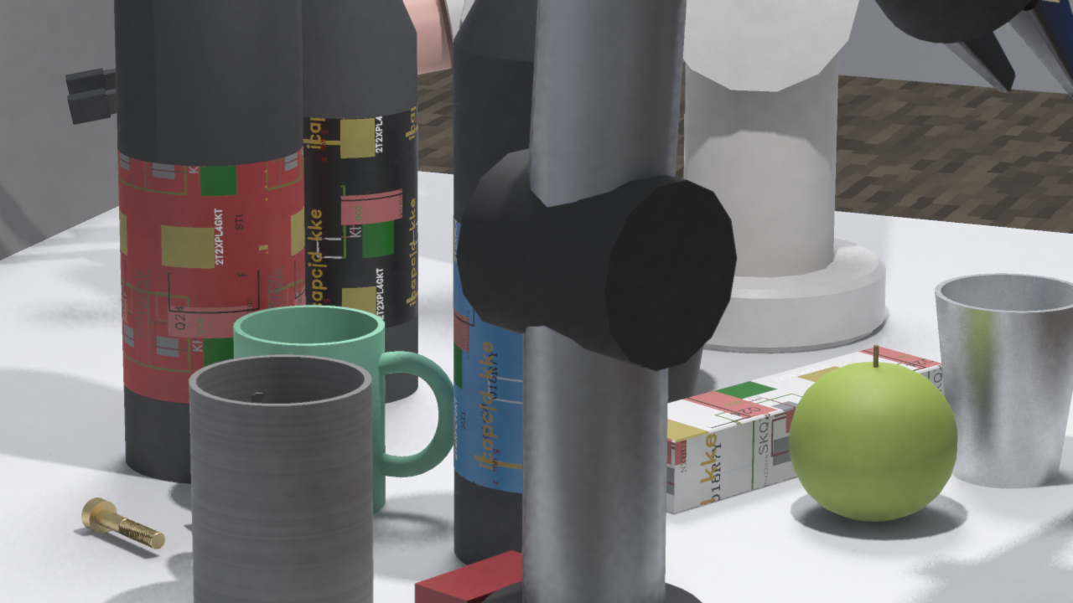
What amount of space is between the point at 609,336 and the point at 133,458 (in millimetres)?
435

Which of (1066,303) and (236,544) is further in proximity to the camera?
(1066,303)

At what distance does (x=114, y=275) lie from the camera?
2.134 m

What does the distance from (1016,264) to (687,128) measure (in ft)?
0.863

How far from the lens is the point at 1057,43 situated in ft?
5.146

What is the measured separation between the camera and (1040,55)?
1.581 m

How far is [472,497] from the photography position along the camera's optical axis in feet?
5.365

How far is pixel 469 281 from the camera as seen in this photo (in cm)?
145.4

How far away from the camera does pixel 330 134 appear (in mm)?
1845

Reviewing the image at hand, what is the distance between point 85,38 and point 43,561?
0.651 metres

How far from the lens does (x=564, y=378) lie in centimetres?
143.8

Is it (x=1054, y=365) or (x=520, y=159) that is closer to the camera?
(x=520, y=159)

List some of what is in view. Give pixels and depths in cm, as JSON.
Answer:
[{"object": "cup", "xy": [1007, 374], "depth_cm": 173.6}]

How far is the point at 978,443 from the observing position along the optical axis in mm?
1754

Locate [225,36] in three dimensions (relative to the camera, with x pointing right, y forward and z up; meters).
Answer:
(-0.143, 1.703, 0.122)

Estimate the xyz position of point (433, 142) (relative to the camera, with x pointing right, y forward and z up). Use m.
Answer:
(-0.163, 5.871, 0.252)

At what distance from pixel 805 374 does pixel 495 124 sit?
29.9 centimetres

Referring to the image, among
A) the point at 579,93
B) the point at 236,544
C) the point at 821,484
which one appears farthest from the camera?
the point at 821,484
